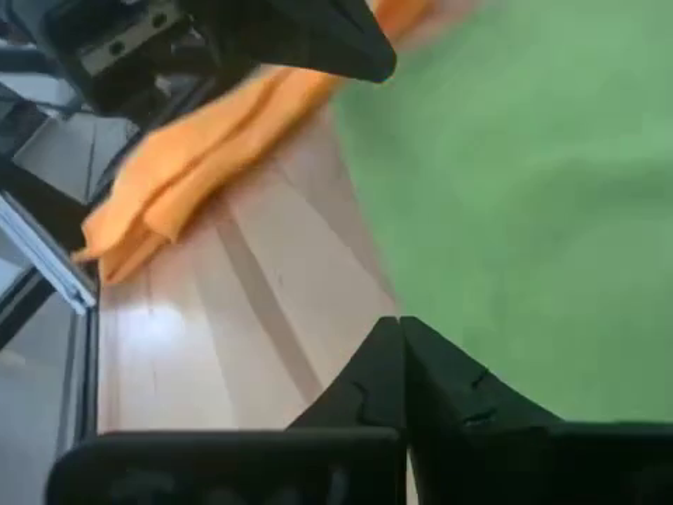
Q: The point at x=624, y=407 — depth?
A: 111 millimetres
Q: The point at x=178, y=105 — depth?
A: 446 millimetres
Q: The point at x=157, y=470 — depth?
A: 36 millimetres
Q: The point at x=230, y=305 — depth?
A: 253 millimetres
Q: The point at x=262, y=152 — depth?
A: 323 millimetres
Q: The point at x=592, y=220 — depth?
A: 144 millimetres
